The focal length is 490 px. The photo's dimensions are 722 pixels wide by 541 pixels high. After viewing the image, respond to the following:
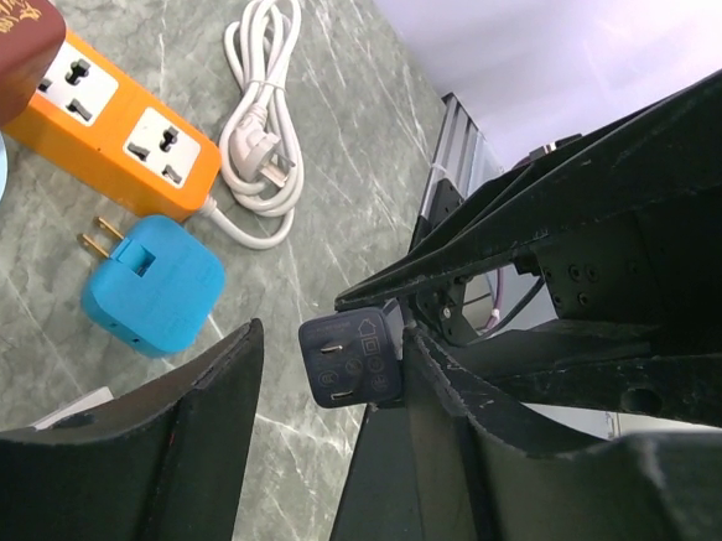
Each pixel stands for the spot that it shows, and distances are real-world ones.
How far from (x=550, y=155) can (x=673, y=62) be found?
57.2 cm

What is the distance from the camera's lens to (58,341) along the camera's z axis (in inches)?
8.35

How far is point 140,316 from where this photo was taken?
0.228m

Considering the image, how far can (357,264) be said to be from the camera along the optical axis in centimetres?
39.8

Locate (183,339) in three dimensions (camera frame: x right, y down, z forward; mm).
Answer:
(-89, 35, 241)

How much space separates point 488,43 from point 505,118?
0.111 meters

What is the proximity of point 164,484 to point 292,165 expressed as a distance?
0.867 feet

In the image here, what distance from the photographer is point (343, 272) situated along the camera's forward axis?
38.1cm

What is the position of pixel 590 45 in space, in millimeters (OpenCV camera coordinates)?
(283, -279, 604)

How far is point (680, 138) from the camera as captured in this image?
3.92 inches

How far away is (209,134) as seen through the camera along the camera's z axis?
32.0cm

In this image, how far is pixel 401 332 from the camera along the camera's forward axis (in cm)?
15.6

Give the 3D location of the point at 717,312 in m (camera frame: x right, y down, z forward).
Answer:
(0.088, 0.010, 0.120)

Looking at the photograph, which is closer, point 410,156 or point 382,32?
point 410,156

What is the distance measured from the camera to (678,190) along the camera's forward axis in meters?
0.102

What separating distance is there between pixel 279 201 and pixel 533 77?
483 millimetres

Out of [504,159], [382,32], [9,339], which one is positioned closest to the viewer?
[9,339]

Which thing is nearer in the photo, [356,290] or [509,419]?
[509,419]

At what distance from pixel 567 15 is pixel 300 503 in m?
0.607

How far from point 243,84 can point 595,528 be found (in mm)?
363

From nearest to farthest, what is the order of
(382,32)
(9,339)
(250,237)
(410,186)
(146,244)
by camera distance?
(9,339) < (146,244) < (250,237) < (410,186) < (382,32)

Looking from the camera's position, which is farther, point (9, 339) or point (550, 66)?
point (550, 66)

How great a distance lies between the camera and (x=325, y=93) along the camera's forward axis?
0.442 metres
